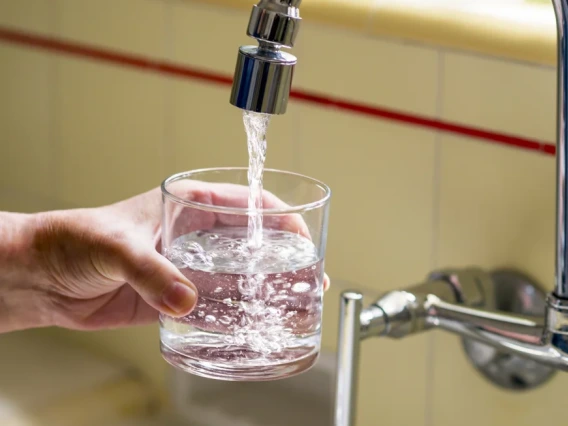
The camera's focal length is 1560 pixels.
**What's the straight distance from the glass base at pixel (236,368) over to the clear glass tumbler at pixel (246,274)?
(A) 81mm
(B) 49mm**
(B) 49mm

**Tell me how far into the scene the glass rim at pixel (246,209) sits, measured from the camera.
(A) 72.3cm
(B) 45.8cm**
(A) 72.3cm

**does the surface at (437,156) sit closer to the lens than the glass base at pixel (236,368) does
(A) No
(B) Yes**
(A) No

